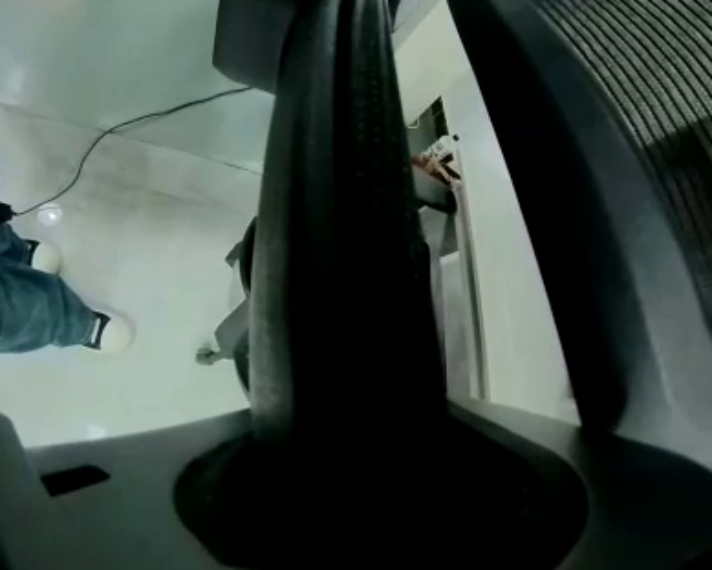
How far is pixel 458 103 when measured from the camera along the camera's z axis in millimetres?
1223

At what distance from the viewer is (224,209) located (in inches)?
42.12

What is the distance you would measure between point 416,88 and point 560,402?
1.380 meters

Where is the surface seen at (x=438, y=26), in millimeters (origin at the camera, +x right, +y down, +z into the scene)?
(310, -1020, 801)

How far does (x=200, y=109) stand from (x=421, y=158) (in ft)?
3.321

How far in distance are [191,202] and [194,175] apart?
0.113 meters

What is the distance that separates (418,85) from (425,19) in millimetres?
302

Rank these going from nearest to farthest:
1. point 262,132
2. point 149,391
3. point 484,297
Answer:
point 484,297 → point 149,391 → point 262,132

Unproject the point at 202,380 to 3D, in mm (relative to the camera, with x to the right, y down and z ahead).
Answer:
(-553, 346, 917)

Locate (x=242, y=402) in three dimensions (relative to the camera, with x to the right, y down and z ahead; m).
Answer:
(-0.425, 0.439, 0.972)

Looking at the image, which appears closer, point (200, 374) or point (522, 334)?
point (522, 334)

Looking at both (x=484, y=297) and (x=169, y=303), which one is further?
(x=169, y=303)

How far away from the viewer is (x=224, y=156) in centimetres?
94.2

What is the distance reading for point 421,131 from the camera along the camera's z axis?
1.395 metres

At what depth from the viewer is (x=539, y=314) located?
660 millimetres

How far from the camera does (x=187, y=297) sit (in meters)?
0.944

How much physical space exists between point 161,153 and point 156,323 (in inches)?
24.26

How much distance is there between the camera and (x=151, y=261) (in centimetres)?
89.0

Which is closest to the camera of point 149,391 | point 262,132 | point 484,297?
point 484,297

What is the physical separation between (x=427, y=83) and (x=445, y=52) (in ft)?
0.645

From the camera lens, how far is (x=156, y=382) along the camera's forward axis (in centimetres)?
83.7

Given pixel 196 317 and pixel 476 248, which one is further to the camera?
pixel 196 317

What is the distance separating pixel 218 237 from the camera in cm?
104.1
